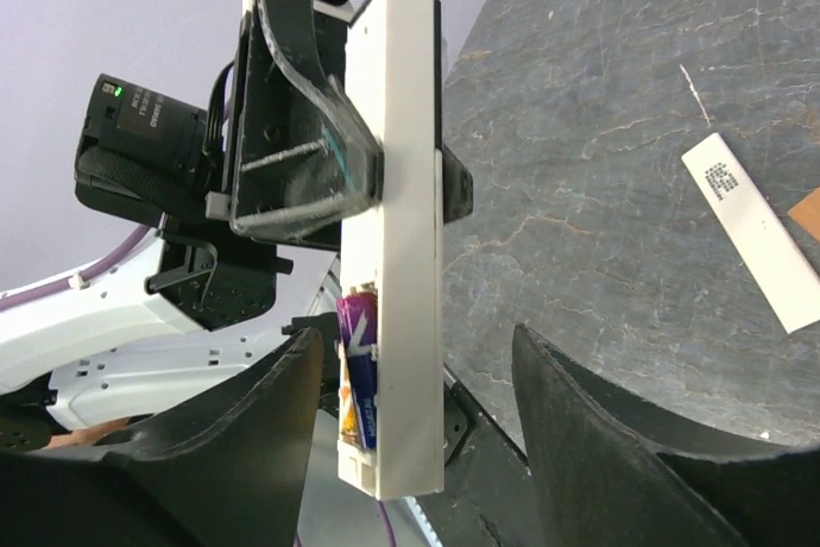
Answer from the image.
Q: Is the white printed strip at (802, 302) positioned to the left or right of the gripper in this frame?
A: right
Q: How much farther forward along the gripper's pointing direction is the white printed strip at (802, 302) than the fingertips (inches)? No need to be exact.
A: 4
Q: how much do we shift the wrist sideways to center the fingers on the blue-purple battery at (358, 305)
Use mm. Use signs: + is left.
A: 17
